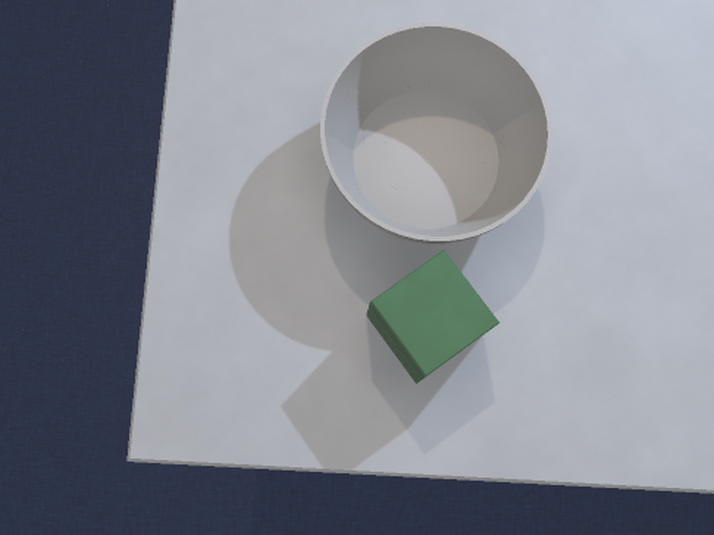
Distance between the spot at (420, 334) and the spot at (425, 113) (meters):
0.160
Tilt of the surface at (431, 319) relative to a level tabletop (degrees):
0
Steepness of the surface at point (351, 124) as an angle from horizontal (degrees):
62
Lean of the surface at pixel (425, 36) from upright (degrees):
9
